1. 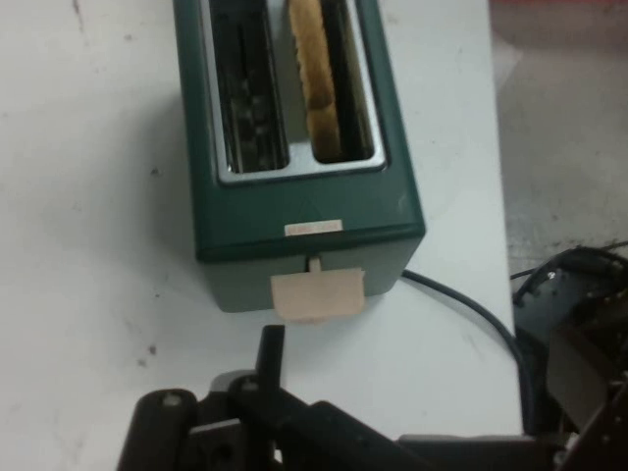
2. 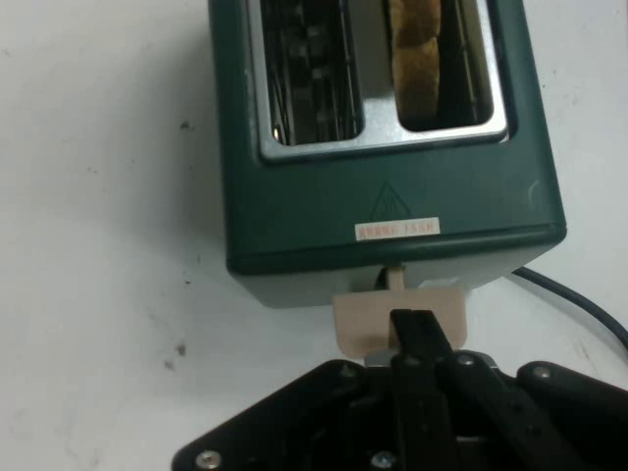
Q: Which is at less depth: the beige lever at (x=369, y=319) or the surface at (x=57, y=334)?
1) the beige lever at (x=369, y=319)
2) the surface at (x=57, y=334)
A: 1) the beige lever at (x=369, y=319)
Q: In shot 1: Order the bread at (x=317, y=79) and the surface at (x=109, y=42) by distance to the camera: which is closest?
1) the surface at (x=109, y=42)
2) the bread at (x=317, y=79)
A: 2) the bread at (x=317, y=79)
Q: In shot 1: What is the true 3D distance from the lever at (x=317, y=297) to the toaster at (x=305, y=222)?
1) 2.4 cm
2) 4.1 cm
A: 2) 4.1 cm
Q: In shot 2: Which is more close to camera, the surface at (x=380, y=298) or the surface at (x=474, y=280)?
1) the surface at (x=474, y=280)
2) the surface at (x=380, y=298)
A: 2) the surface at (x=380, y=298)
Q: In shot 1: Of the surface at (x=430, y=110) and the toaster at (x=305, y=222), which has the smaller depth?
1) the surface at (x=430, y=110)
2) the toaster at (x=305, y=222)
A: 2) the toaster at (x=305, y=222)
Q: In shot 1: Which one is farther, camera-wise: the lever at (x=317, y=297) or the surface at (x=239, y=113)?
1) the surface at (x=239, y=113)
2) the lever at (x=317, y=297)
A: 1) the surface at (x=239, y=113)
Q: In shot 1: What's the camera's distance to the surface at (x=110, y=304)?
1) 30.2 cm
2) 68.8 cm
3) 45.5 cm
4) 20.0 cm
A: 3) 45.5 cm
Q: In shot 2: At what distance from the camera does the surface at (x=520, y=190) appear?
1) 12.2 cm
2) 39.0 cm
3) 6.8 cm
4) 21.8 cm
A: 4) 21.8 cm
